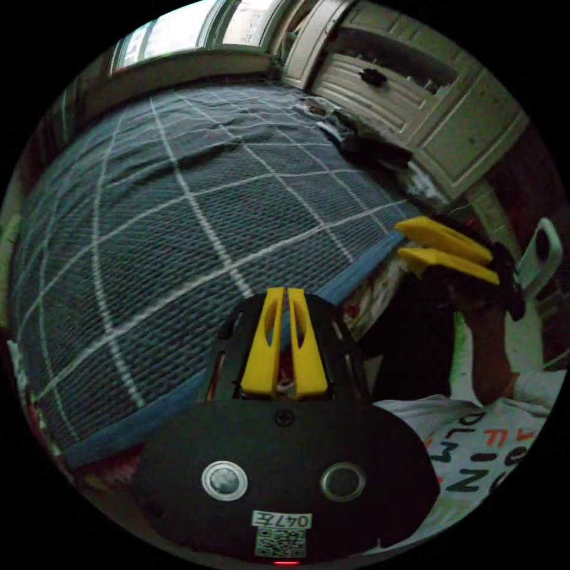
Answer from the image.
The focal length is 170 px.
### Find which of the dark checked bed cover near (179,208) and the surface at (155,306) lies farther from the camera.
The dark checked bed cover near (179,208).

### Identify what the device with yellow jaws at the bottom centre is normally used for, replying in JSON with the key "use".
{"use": "gripping and picking up objects"}

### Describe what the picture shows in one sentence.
A fisheye view of a dim bedroom shows a bed with a dark blue-grey cover crossed by white lines, two grippers with yellow jaws, part of a person in a white top with printed letters, and pale cabinets and a window in the background.

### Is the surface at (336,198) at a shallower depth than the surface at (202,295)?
No.

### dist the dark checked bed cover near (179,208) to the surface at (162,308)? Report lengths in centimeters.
Roughly 16.7 cm.

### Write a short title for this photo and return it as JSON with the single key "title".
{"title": "Yellow-Tipped Gripper Beside a Checked Bed Cover"}

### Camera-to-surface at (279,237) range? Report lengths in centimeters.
Roughly 25.7 cm.

